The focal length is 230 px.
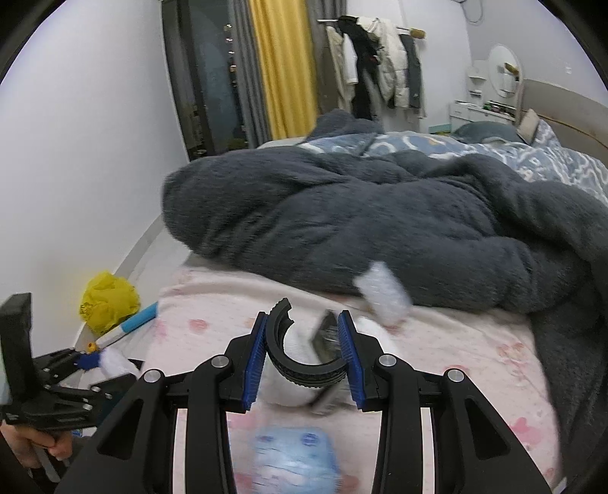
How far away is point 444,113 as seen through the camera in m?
1.652

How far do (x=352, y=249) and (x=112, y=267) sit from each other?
53.47 inches

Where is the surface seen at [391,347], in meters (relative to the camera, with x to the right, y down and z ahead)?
(0.067, 0.069, 0.160)

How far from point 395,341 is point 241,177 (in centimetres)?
25.4

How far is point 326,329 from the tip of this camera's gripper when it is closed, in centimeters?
4.8

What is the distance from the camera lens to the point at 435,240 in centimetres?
21.7

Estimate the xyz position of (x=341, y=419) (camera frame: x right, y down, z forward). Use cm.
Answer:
(3.1, 13.2, 15.5)

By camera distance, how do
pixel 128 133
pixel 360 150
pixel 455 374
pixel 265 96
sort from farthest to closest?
pixel 265 96, pixel 128 133, pixel 360 150, pixel 455 374

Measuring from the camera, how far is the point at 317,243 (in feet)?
0.887

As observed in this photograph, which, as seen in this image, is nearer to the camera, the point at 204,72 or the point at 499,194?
the point at 499,194

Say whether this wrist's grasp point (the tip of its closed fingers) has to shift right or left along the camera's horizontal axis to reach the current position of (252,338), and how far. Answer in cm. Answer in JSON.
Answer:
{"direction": "left", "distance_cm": 2.3}

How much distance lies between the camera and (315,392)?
14.8 cm

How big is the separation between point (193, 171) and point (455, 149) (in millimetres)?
716

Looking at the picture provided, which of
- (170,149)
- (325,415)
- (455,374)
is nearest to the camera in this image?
(455,374)

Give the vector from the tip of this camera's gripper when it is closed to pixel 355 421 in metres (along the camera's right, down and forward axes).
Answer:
(0.041, 0.097, 0.022)

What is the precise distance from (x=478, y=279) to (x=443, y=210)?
0.316ft

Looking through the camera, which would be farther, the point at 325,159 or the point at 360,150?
the point at 360,150

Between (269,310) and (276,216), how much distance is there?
0.377ft

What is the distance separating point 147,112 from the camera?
4.152 feet

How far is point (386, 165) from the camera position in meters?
0.418

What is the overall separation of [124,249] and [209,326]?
1.324 m

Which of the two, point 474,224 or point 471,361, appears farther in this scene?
point 474,224

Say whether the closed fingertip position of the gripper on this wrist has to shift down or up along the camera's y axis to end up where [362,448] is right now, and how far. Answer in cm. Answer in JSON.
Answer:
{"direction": "down", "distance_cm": 11.1}

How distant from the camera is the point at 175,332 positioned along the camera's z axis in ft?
0.798

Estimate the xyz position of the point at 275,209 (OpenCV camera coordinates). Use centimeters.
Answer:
(-3.5, -5.8, 28.9)

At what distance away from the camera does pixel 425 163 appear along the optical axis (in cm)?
42.3

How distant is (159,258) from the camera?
3.989 feet
